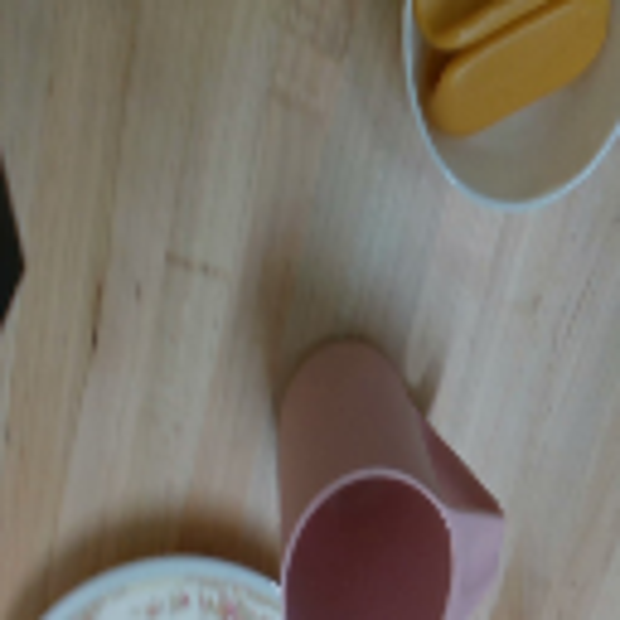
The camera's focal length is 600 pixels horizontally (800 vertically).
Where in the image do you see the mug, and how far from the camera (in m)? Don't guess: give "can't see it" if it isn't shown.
(375,496), 0.32 m
